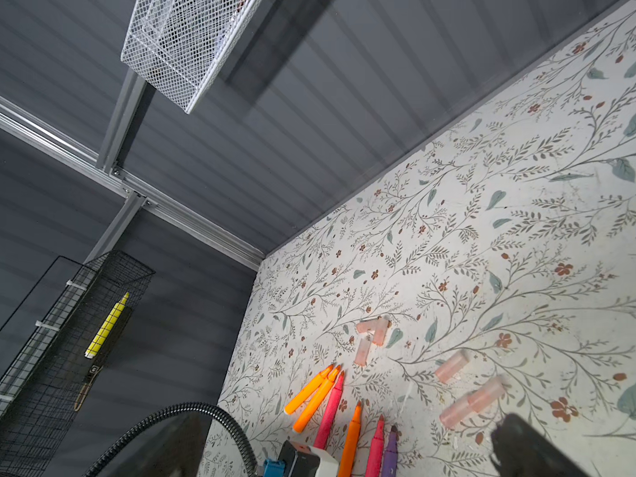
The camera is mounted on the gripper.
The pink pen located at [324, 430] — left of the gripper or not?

Yes

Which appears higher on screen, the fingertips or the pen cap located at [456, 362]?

The pen cap located at [456, 362]

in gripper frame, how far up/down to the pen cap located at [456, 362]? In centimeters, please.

Down by 16.3 centimeters

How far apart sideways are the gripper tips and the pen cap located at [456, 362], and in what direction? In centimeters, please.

Right by 12.3 centimeters

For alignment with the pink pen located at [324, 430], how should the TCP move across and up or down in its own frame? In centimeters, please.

Left by 3.2 centimeters, down by 31.3 centimeters

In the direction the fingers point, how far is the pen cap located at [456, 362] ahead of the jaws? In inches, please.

Around 7.5 inches

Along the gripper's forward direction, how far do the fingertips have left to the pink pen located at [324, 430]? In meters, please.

Around 0.221 meters

